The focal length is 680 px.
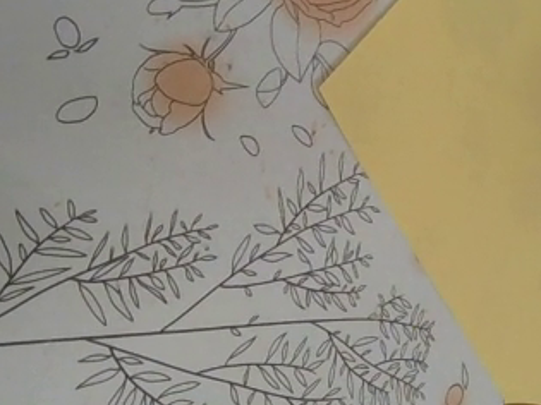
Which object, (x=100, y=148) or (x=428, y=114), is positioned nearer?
(x=100, y=148)

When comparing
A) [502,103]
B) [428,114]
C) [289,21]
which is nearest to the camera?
[289,21]

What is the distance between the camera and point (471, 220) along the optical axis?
0.688 feet

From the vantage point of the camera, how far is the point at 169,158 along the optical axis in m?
0.142

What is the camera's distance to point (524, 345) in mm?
235

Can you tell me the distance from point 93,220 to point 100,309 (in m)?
0.017

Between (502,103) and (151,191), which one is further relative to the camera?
(502,103)

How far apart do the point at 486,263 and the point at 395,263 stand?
0.046 meters

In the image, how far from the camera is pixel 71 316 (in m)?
0.132

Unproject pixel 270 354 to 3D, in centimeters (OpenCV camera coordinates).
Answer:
(0.0, 3.6, 16.2)

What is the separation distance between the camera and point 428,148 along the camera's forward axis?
0.193 metres

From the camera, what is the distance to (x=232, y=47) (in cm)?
14.9

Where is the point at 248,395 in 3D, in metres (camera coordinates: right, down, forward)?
(-0.005, 0.045, 0.159)

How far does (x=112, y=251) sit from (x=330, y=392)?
7.3 centimetres

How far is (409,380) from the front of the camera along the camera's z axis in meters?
0.196

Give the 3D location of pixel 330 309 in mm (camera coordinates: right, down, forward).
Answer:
(16, 28, 174)

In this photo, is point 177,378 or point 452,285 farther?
point 452,285

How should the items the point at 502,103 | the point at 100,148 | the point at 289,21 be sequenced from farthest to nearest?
the point at 502,103, the point at 289,21, the point at 100,148

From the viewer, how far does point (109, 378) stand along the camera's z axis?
0.137m

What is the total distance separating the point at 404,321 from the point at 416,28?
84mm

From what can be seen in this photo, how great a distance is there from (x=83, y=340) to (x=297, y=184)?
0.197ft

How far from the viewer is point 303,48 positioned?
16.1 cm
